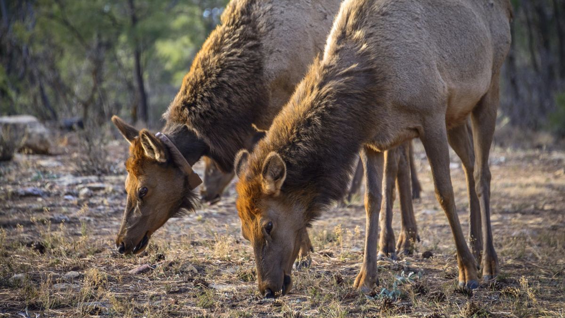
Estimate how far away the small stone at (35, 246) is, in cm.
1234.4
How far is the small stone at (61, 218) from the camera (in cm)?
1488.3
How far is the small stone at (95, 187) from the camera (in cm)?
1795.3
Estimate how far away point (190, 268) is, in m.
11.289
